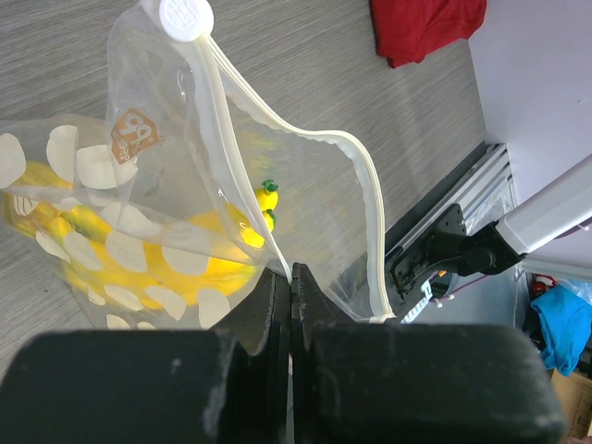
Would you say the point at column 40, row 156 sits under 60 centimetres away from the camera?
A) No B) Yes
B)
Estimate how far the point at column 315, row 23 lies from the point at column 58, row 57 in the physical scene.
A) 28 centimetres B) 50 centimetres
A)
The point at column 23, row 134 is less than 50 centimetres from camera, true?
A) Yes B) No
A)
